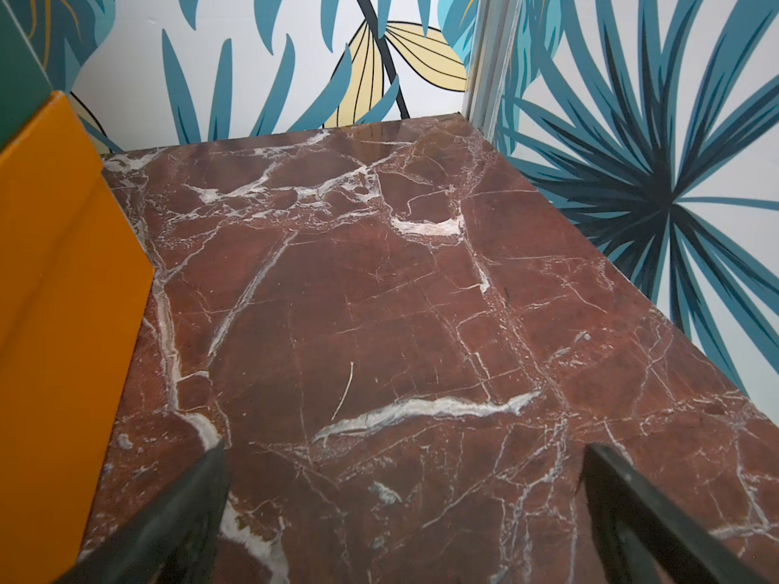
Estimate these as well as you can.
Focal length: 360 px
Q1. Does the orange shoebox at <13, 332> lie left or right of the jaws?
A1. Left.

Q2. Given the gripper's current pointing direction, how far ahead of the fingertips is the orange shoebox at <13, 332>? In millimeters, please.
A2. 46 millimeters.

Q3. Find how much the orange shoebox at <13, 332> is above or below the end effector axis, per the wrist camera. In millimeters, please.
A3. Up: 4 millimeters.

